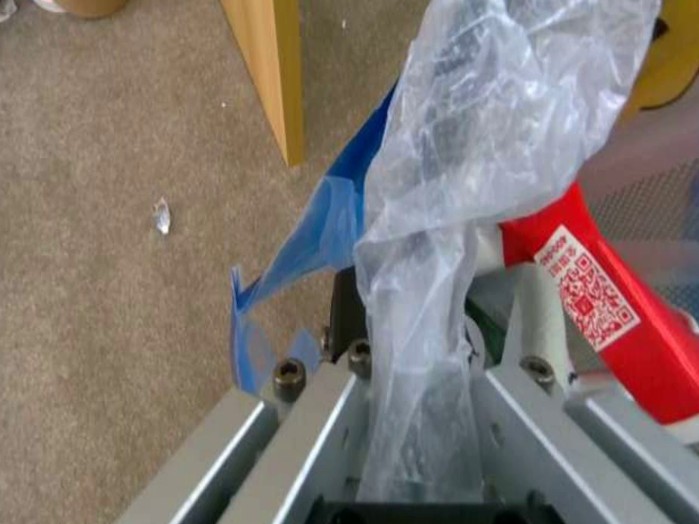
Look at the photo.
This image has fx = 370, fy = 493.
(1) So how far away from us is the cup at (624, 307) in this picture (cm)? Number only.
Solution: 14.7
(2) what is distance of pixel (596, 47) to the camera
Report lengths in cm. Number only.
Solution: 10.1
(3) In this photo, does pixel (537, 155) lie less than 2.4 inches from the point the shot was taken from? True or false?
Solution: False
